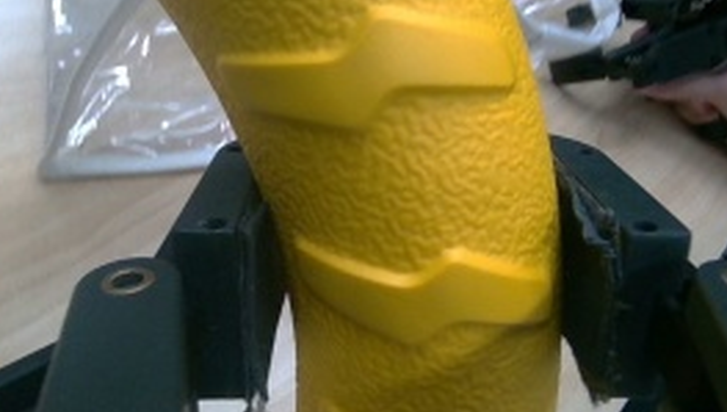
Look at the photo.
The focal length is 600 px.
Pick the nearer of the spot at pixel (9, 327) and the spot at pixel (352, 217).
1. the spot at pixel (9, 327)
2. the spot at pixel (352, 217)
2
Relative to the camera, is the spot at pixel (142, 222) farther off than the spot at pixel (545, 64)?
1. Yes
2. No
2
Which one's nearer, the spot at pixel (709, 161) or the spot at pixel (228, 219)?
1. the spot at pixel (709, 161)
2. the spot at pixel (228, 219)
2
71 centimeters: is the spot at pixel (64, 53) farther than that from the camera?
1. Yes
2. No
2
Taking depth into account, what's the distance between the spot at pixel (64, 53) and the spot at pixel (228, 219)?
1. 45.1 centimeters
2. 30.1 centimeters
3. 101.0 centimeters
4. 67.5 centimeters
2
